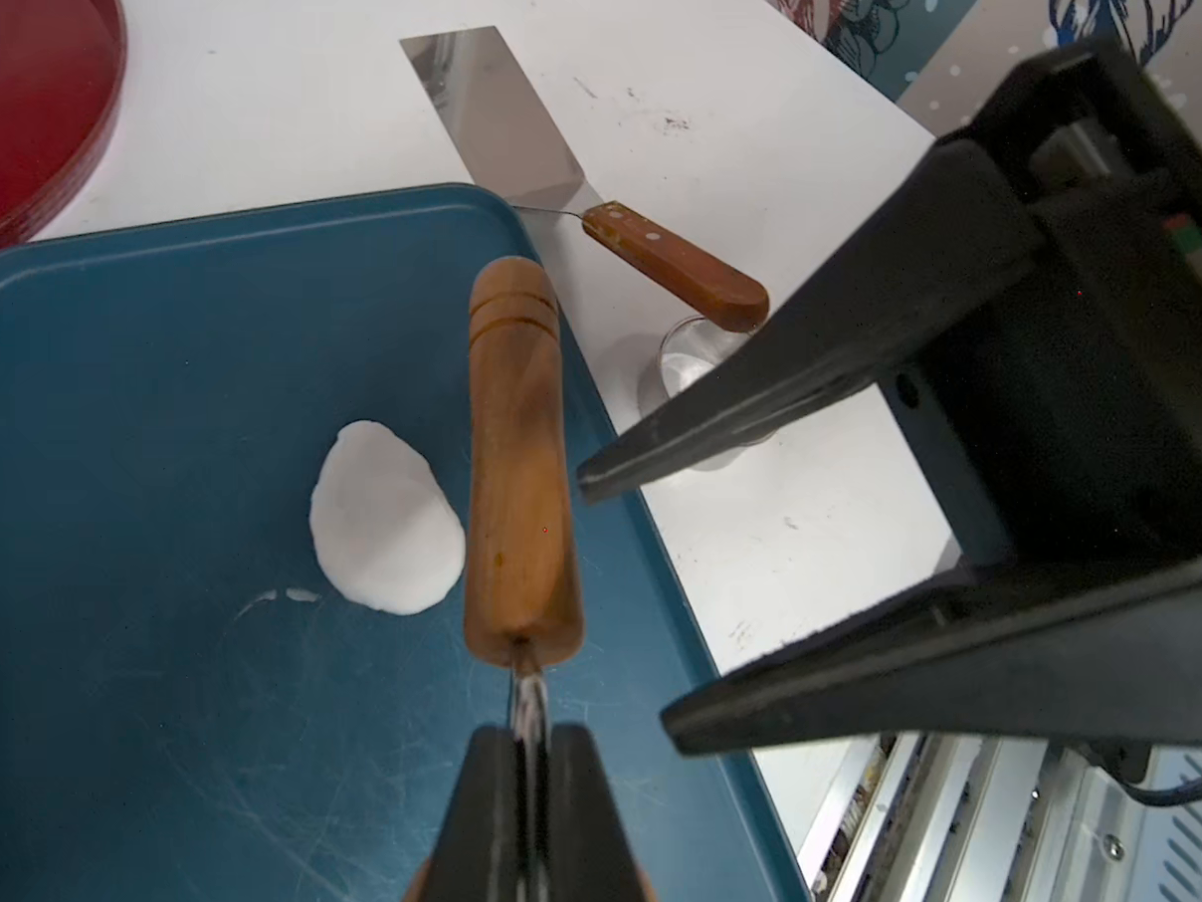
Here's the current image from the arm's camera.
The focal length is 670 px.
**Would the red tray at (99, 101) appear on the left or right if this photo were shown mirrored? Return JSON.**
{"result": "right"}

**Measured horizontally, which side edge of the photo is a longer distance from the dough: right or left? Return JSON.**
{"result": "right"}

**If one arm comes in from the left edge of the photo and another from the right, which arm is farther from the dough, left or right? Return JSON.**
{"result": "right"}

